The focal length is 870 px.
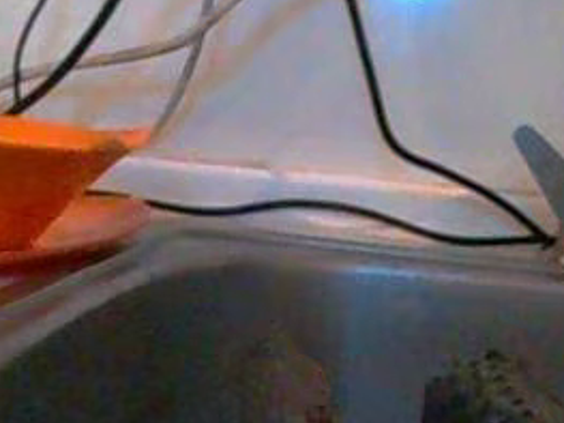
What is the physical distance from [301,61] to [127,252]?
0.198 metres

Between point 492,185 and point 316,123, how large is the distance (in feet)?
0.409

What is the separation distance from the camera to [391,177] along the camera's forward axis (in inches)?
23.03

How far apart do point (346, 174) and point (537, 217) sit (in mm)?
131

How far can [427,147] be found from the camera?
0.575m

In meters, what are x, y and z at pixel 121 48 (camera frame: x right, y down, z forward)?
(-0.107, -0.107, 0.595)

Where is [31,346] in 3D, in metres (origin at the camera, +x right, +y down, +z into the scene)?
(-0.092, 0.050, 0.315)

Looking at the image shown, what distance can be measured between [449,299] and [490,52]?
169 millimetres

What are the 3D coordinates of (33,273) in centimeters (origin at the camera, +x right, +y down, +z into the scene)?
(-11.2, 2.9, 39.2)

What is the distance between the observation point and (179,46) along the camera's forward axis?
0.545 metres

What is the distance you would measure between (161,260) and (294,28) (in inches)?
7.79

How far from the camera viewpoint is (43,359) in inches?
12.68

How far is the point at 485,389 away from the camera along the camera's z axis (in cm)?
9.0

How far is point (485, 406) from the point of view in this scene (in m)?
0.087

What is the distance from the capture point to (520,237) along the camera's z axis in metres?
0.554

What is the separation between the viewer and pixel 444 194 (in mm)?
568

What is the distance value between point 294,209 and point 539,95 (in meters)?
0.176

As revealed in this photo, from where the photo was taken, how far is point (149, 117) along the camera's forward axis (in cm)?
60.7
